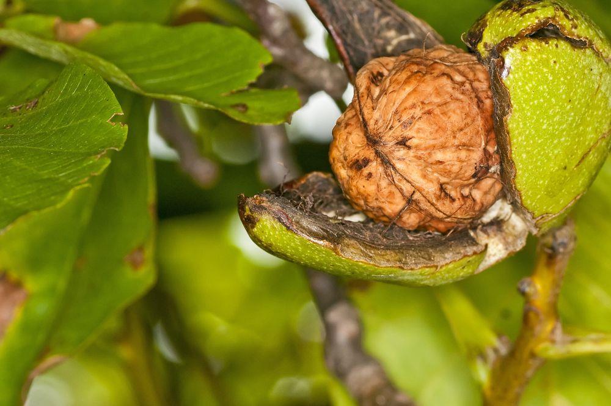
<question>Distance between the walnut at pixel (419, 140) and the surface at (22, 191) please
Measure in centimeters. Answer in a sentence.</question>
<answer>From the walnut at pixel (419, 140) to the surface at (22, 191) it is 7.3 cm.</answer>
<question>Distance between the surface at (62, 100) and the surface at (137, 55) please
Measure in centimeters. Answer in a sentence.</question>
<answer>From the surface at (62, 100) to the surface at (137, 55) it is 3.2 cm.</answer>
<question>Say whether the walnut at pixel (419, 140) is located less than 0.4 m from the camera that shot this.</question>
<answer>yes</answer>
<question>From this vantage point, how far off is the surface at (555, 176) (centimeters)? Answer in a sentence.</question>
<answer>The distance between the lens and the surface at (555, 176) is 17.7 cm.</answer>
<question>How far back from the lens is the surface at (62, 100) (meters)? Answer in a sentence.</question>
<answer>The camera is separated from the surface at (62, 100) by 0.178 m.</answer>
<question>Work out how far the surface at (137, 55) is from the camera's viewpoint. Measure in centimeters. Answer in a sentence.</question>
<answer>The distance between the lens and the surface at (137, 55) is 20.6 cm.</answer>
